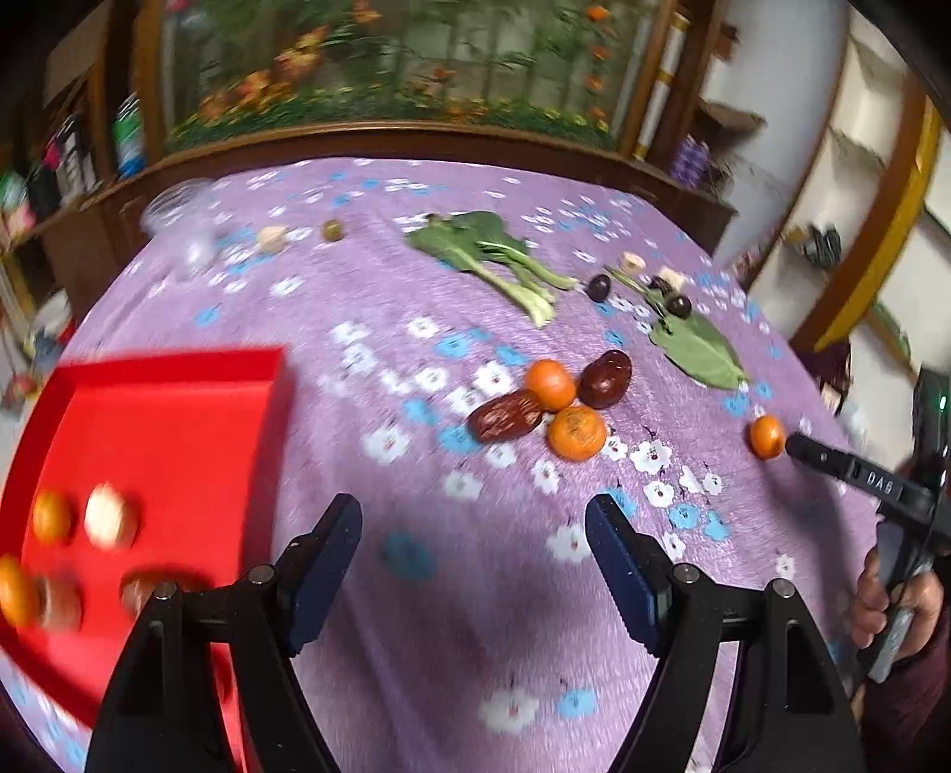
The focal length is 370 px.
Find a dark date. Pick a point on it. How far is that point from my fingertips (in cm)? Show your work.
Where the fingertips would meet: at (473, 496), depth ≈ 13.1 cm
Dark date: at (506, 417), depth ≈ 19.8 cm
Forward = object depth − fingertip depth = 19.8 − 13.1 = 6.7 cm
Right of the fingertips ≈ 1.8 cm
Down from the fingertips ≈ -2.6 cm
Straight-line distance = √(forward² + right² + down²) = √(6.7² + 1.8² + (-2.6)²) = 7.4 cm
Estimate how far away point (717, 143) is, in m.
1.068
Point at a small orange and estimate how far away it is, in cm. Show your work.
Position in the image: (576, 433)
Opposite edges: (557, 413), (597, 453)
Size in pixels = √((597 − 557)² + (453 − 413)²) = 57 px
Physical size ≈ 3.2 cm
Distance = focal length × physical size / size in pixels = 370 × 3.2 / 57 = 20.8 cm
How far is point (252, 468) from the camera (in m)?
0.138
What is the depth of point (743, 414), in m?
0.264
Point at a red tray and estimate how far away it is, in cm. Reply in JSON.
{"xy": [186, 433], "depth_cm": 17.3}
